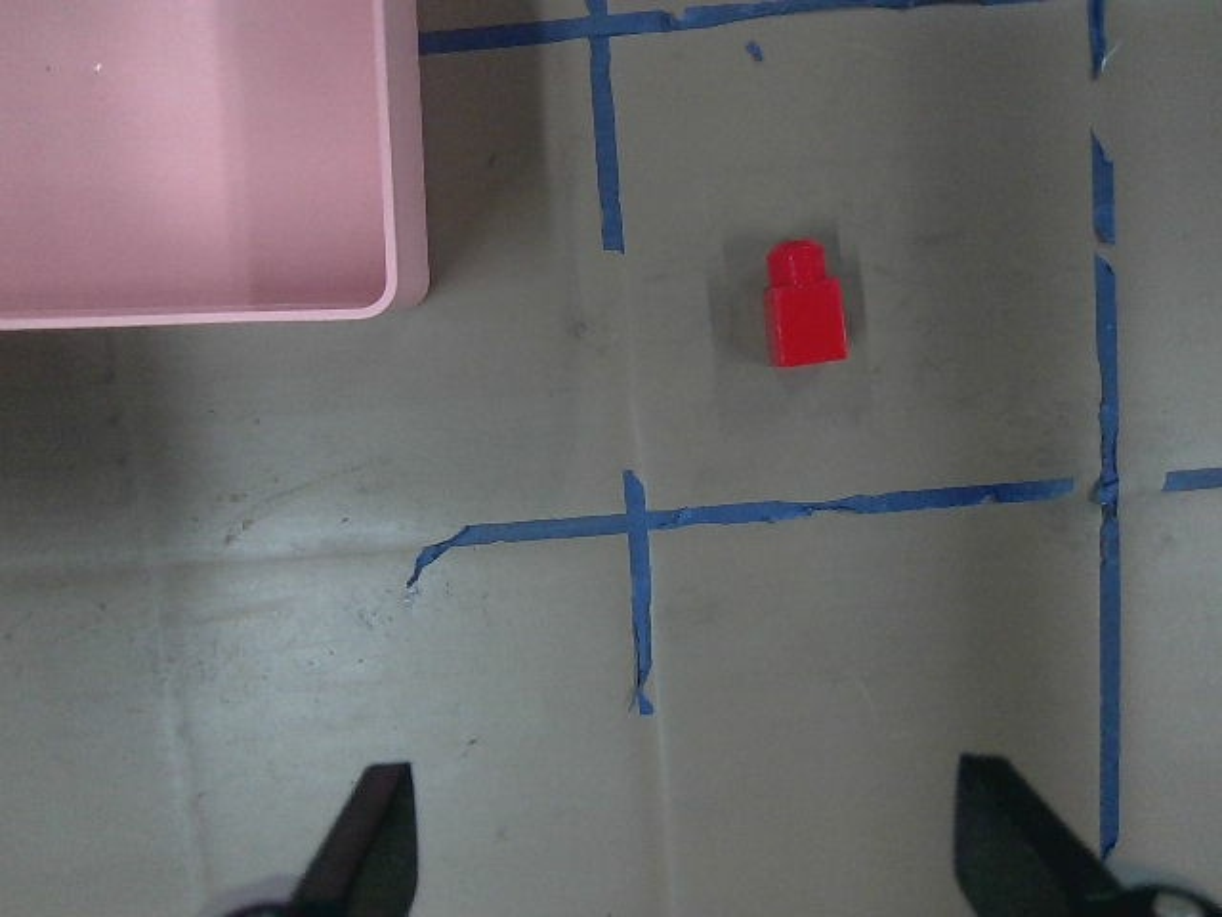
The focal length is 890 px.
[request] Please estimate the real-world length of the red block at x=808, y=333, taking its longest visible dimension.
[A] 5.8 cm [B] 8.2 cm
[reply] A
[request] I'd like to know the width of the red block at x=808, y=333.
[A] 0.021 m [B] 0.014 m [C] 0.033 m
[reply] C
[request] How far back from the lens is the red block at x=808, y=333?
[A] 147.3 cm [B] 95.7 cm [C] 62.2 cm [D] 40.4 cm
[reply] D
